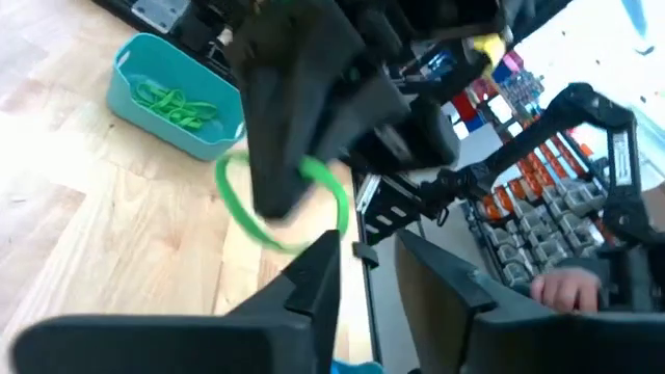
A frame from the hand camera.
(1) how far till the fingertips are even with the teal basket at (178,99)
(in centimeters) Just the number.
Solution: 35.4
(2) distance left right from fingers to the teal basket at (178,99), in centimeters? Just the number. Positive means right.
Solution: -21.6
